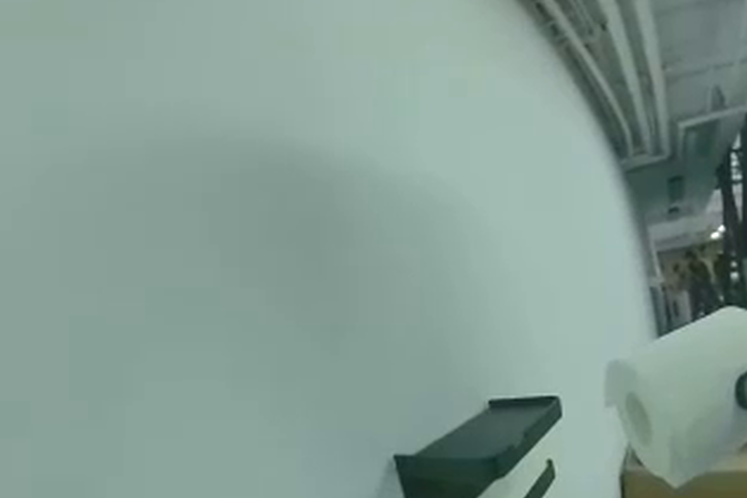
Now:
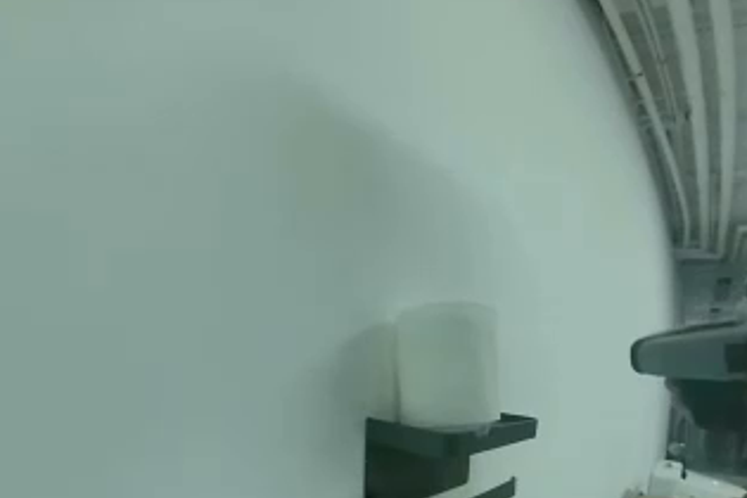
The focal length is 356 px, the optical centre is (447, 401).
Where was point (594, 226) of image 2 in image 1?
[545, 165]
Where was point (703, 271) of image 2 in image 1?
[652, 174]
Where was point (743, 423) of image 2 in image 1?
moved
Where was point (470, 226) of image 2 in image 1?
[431, 210]
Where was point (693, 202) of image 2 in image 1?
[629, 109]
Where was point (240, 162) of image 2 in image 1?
[162, 232]
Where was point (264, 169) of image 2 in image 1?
[192, 230]
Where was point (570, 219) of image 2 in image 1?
[522, 166]
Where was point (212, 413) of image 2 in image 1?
out of view
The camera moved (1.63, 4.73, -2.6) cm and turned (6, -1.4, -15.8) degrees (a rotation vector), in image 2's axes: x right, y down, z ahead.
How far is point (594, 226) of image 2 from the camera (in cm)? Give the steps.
Same point in image 1: (545, 165)
Lens distortion: too large to triangulate
Depth: about 83.0 cm
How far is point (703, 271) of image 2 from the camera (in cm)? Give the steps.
Same point in image 1: (652, 174)
Lens distortion: too large to triangulate
Depth: about 366.2 cm
